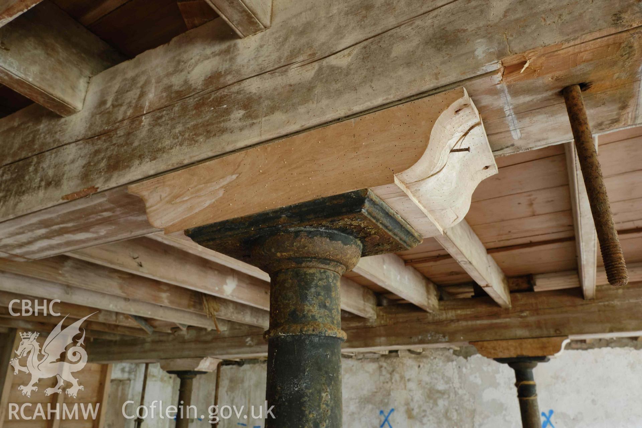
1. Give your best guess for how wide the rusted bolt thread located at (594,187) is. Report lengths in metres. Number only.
0.03
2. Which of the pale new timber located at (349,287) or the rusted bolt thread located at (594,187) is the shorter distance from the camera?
rusted bolt thread
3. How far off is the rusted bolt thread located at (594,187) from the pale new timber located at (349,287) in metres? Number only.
1.47
